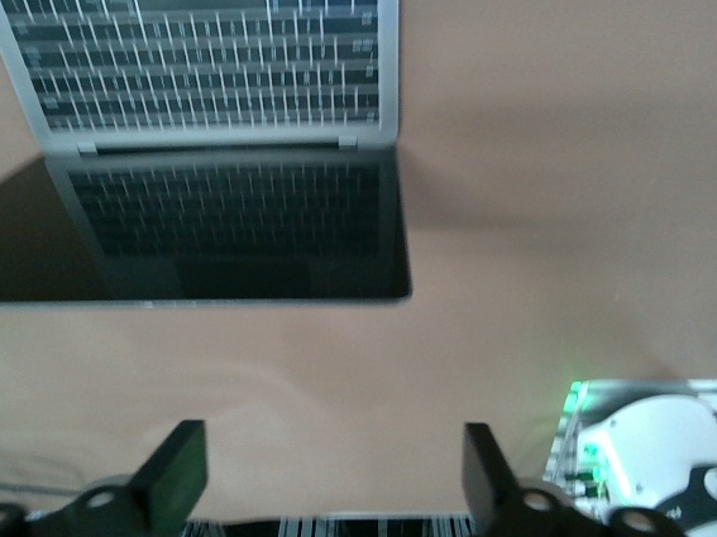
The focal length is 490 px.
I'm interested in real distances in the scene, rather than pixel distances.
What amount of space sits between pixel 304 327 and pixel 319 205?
0.22 metres

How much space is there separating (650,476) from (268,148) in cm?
51.5

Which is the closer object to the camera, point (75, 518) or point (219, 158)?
point (75, 518)

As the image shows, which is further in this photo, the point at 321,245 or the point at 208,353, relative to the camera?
the point at 208,353

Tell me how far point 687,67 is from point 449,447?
482mm

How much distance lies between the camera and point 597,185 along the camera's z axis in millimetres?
429

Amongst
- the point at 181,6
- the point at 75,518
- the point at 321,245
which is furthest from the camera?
the point at 181,6

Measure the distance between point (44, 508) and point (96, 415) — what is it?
223mm

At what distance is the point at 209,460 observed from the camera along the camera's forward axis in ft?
2.09

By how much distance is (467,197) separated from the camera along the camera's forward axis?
0.44 metres

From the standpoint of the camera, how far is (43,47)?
0.37m

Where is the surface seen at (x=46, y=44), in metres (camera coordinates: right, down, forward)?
(-0.235, -0.169, 0.368)

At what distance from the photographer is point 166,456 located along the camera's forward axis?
0.13 meters

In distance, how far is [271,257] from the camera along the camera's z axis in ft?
0.92

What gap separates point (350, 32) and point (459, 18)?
0.08 metres

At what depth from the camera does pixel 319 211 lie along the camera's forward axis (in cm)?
32.1

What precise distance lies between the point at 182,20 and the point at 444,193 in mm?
250

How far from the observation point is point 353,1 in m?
0.35

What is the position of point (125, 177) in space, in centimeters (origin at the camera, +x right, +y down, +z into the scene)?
(-17.7, -6.9, 37.4)

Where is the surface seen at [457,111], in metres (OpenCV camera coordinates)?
(0.081, -0.129, 0.398)

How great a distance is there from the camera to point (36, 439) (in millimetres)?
622

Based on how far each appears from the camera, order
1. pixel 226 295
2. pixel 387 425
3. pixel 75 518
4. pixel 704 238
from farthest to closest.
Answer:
pixel 387 425 → pixel 704 238 → pixel 226 295 → pixel 75 518

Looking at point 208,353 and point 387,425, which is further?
point 387,425
